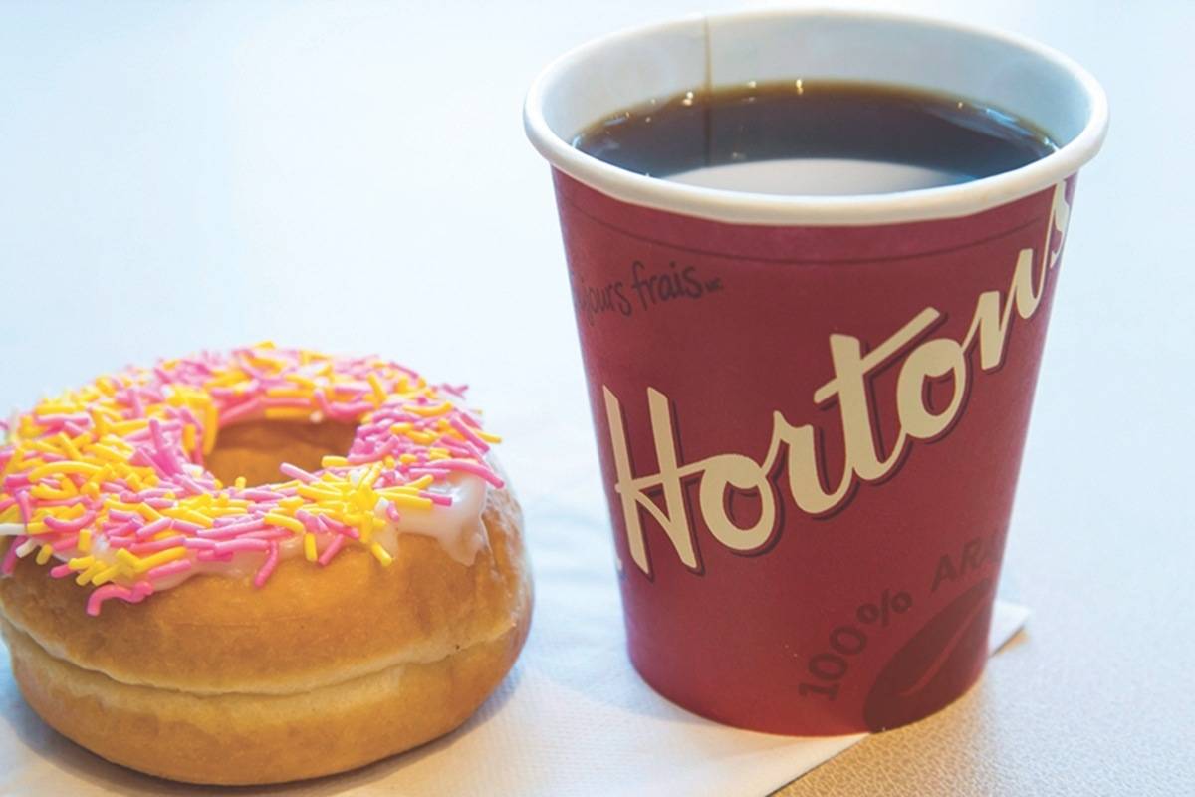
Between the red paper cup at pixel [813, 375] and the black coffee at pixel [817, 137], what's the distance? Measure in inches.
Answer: 2.1
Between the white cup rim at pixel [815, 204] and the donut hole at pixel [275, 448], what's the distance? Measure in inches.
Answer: 5.1
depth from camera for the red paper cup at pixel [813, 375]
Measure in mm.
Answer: 371
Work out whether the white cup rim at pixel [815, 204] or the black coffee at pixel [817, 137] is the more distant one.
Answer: black coffee
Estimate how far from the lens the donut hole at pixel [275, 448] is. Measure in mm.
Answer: 441
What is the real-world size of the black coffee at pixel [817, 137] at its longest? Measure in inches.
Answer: 3.1
